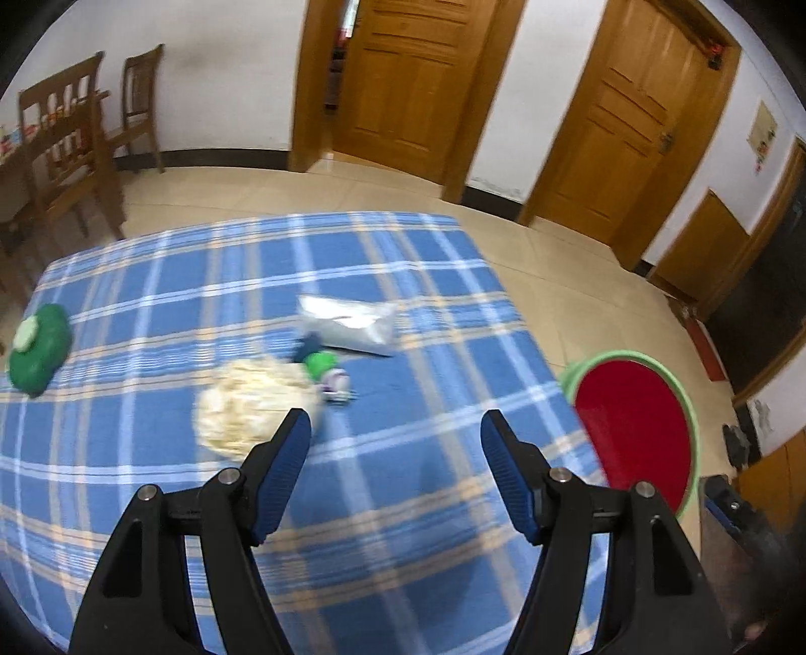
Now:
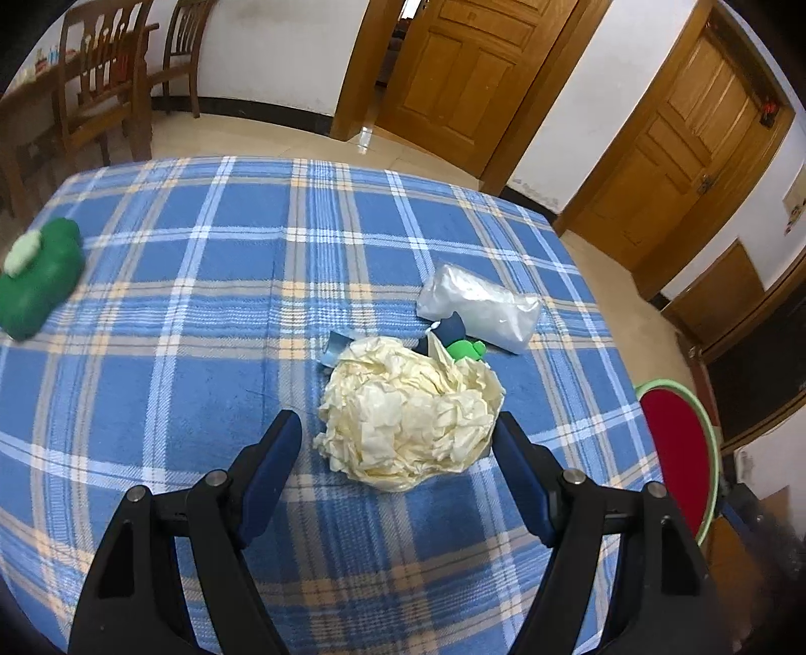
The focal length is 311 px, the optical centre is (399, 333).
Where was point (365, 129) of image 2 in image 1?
[325, 156]
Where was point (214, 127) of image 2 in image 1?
[180, 179]
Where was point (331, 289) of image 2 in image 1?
[234, 329]
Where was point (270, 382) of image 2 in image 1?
[192, 401]
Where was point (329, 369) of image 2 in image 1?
hidden
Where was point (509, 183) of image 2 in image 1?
[468, 182]
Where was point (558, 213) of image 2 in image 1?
[523, 202]
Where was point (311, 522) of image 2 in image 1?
hidden
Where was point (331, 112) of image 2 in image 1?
[285, 146]
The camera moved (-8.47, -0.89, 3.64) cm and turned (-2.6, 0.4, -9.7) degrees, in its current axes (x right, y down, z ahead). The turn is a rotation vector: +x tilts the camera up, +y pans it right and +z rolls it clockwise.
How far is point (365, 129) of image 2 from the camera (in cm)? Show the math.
Match in image 1: (325, 156)
Lens distortion: too large to triangulate
Estimated depth ≈ 161.6 cm
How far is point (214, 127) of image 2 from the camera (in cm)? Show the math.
Match in image 1: (180, 179)
Lens distortion: too large to triangulate
Estimated depth ≈ 126.0 cm
